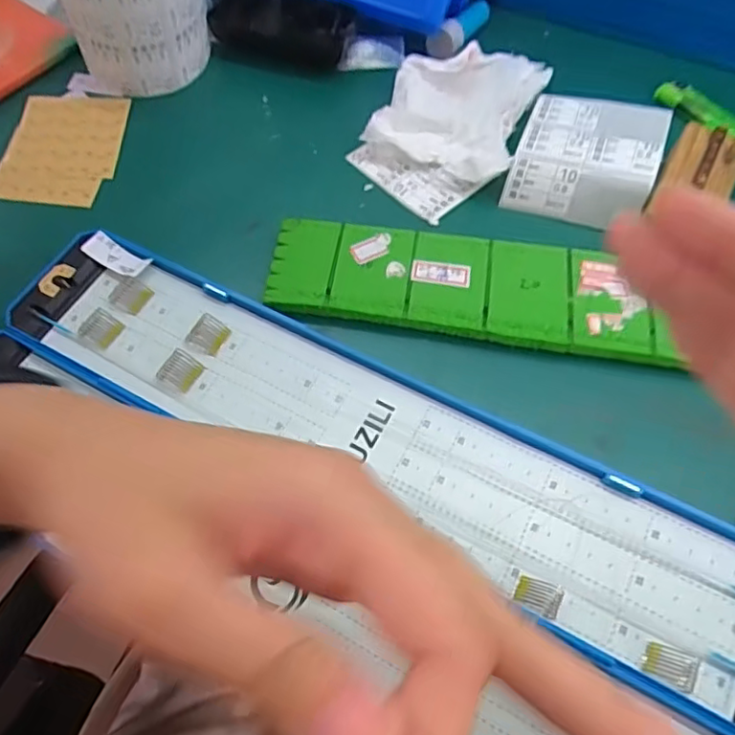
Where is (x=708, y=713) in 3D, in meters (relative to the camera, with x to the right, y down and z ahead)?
(0.145, 0.150, 0.268)

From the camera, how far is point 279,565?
116mm

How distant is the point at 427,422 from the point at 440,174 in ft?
0.631

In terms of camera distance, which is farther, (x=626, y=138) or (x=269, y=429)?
(x=626, y=138)

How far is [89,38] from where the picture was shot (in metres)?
0.438

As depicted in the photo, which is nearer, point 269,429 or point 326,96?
point 269,429

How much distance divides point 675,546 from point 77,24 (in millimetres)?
508

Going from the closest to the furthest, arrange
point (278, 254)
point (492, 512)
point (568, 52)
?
point (492, 512) < point (278, 254) < point (568, 52)

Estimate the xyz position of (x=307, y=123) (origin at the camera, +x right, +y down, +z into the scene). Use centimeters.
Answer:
(-4.7, -17.6, 45.8)

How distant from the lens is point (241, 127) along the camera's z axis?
0.449m

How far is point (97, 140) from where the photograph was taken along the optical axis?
43.8 centimetres

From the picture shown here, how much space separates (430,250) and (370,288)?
0.153 feet

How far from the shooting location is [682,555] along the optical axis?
30.6cm

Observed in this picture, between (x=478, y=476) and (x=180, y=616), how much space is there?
0.754ft

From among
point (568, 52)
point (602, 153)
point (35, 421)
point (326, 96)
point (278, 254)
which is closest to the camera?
point (35, 421)

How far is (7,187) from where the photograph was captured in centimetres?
40.8

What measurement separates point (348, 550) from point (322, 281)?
27.0 centimetres

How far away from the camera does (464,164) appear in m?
0.422

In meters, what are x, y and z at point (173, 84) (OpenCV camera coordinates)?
(-0.150, -0.213, 0.464)

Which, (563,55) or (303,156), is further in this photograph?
(563,55)

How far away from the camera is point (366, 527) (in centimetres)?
11.7

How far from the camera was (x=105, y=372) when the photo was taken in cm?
33.3

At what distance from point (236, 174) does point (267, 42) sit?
136 mm
